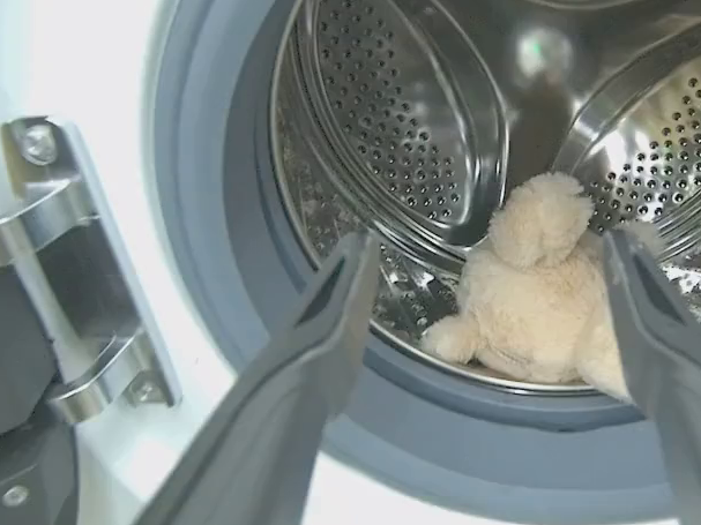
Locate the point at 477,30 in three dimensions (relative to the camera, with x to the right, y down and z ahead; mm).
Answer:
(114, -218, 506)

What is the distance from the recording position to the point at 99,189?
254mm

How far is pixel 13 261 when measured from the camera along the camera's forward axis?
236 mm

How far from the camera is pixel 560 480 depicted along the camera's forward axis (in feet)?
0.945

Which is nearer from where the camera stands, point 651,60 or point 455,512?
point 455,512

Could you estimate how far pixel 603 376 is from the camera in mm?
333

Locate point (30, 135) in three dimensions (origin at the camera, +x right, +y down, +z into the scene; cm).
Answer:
(-11.8, -4.9, 24.3)

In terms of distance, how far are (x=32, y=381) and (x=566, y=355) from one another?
278 millimetres

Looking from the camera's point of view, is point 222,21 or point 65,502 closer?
point 222,21

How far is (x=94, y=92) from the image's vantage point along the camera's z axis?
23.4 centimetres

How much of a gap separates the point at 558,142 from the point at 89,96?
1.434 feet

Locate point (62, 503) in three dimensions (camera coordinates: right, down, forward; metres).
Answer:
(-0.118, 0.101, 0.280)

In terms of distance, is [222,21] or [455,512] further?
[455,512]

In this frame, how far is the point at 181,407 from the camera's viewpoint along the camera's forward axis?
31.1 cm

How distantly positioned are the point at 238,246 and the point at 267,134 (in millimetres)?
60

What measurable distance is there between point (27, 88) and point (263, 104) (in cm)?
8.4

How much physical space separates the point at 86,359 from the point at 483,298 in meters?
0.233

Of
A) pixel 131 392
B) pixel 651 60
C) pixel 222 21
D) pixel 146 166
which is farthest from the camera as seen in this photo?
pixel 651 60

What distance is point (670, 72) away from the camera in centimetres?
48.2

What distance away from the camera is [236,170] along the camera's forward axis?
249mm

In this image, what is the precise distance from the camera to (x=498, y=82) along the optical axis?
526 mm

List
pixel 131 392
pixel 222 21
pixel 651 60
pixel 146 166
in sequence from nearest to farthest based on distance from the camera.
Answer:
pixel 222 21
pixel 146 166
pixel 131 392
pixel 651 60

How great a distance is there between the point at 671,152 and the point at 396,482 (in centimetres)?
42.8
